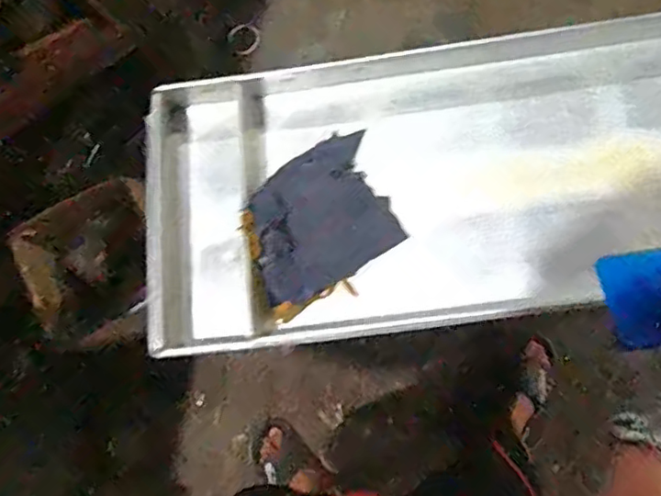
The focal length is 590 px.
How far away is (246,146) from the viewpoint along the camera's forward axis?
2.752 feet

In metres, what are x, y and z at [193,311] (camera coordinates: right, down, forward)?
(-0.176, 0.080, 0.830)

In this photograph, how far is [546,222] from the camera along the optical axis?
735mm

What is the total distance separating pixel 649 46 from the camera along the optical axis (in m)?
0.730

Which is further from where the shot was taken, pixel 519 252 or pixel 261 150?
pixel 261 150

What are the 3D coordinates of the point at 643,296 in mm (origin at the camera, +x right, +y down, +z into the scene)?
(305, 47, 549)

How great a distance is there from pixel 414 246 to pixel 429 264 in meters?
0.031

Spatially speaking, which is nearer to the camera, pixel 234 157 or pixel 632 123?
pixel 632 123

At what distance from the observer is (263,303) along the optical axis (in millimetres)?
799

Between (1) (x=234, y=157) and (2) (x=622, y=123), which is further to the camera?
(1) (x=234, y=157)

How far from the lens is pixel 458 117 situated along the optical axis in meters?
0.778

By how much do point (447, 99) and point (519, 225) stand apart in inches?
7.76

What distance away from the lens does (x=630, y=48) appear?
736mm

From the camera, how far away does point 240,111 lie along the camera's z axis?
0.824m

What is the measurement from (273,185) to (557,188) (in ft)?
1.245

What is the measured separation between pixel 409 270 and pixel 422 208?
0.085m

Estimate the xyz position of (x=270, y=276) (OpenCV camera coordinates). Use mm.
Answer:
(-73, 33, 793)

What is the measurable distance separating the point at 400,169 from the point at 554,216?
0.700 feet

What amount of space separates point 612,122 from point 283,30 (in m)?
1.185

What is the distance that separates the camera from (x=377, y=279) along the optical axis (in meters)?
0.789

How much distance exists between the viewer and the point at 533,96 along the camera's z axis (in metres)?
0.759
